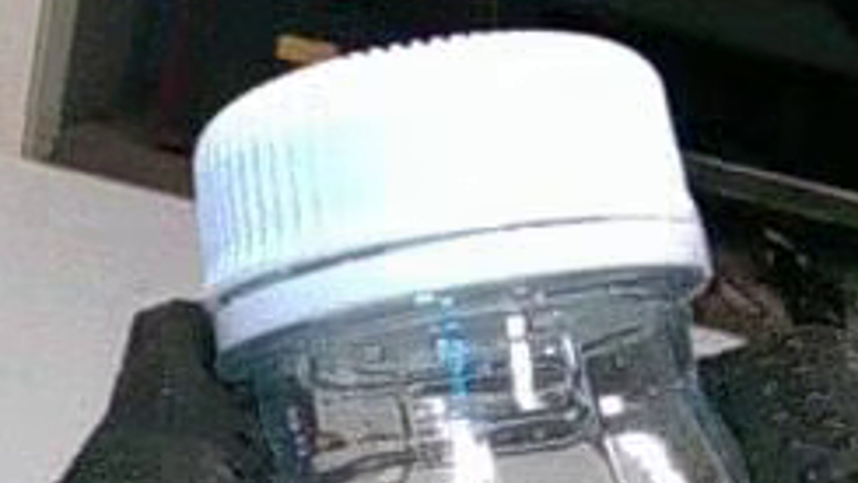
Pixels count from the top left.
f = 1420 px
(1) How about the white cap at pixel (492,159), does it exceed 0.03 m across?
Solution: no
(2) Let me know the length of the white cap at pixel (492,159). Measure in meters. Round it.
Solution: 0.03 m
(3) Distance of the white cap at pixel (492,159) from the lens? Measure in meters. Round it.
Solution: 0.08 m
